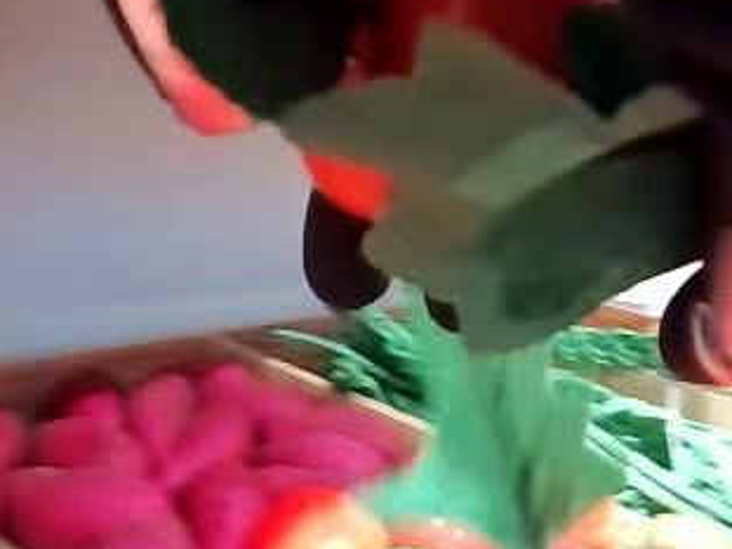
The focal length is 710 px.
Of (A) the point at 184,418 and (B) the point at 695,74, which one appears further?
(A) the point at 184,418

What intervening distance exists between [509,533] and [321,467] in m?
0.25

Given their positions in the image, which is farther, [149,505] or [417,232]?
[149,505]

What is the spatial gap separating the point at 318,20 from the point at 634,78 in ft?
0.13

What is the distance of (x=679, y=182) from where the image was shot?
0.08 meters

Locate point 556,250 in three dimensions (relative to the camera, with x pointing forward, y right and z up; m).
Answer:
(0.094, 0.026, 0.003)

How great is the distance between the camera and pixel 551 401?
0.17 metres

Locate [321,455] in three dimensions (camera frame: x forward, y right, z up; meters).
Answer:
(0.434, -0.026, -0.108)

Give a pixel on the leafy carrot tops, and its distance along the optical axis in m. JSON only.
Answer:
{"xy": [486, 194], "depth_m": 0.087}

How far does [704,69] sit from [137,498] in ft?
1.16

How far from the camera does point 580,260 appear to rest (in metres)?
0.09

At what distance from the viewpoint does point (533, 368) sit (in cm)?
17.0

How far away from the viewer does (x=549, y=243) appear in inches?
3.66

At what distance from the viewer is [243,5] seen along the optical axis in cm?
8.5

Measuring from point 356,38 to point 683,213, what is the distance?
48 mm

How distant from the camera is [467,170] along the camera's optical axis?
0.09 metres

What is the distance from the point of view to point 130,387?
484 millimetres

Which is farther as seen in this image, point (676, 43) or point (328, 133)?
point (328, 133)
